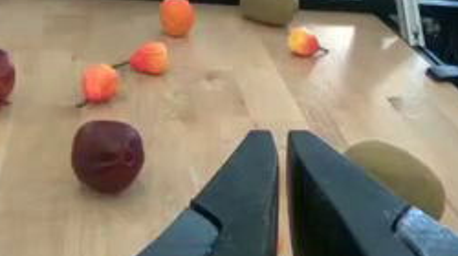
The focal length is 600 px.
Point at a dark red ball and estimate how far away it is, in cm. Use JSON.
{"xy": [105, 145], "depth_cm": 36.9}
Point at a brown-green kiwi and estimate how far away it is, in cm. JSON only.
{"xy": [378, 158], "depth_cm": 37.6}
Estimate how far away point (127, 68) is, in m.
0.56
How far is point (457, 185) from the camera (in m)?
0.44
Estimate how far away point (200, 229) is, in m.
0.07
